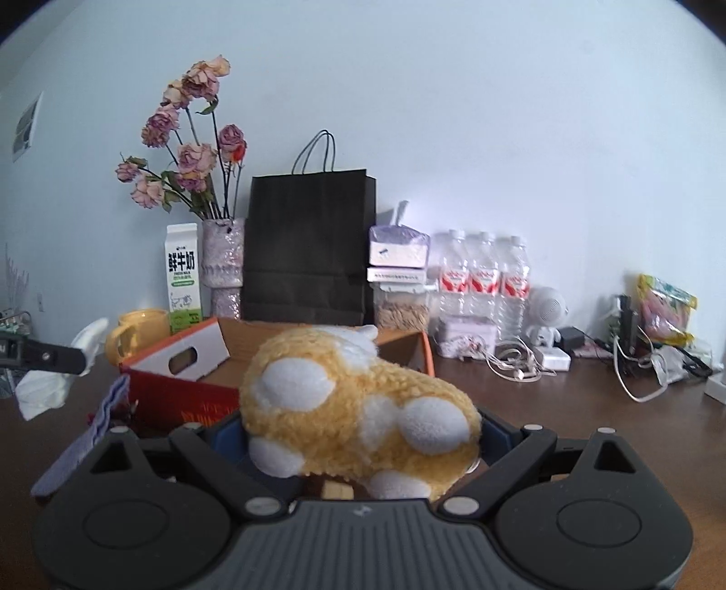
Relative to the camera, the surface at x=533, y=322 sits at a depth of 0.63 metres.
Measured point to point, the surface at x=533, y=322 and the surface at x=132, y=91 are 1.38 metres apart.
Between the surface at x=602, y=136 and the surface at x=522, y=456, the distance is 0.82 metres.
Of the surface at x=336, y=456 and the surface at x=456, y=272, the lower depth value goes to the surface at x=336, y=456.
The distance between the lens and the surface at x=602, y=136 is 0.53 metres.
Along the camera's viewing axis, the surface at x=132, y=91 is 0.72 metres out.
